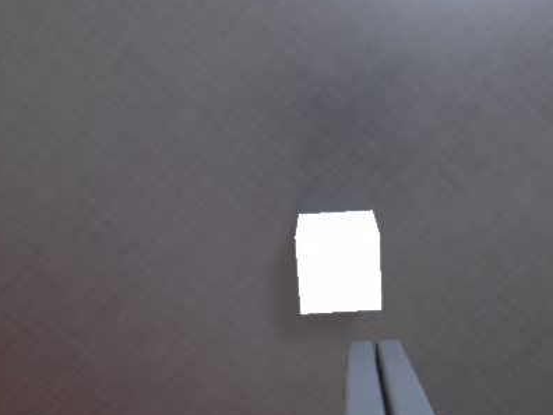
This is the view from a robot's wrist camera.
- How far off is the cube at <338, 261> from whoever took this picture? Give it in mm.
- Somewhere near 208 millimetres.
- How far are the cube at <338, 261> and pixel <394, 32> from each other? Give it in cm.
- About 8.9 centimetres, straight-line.
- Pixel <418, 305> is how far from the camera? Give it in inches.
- Looks like 9.5 inches.
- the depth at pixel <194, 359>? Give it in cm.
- It's about 25.7 centimetres away.
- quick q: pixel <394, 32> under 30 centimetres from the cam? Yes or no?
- Yes
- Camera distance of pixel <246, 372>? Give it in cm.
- Close to 25.7 centimetres.
